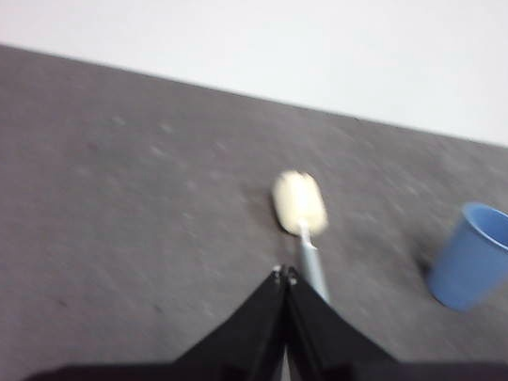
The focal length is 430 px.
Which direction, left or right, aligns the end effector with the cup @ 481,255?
right
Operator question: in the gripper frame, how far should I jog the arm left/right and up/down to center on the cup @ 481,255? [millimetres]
right: 202 mm; down: 141 mm
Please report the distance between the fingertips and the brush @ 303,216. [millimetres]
351 mm
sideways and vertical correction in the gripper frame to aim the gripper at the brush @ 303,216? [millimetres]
right: 21 mm; down: 120 mm
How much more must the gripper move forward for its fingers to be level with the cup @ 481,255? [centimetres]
27.7 cm
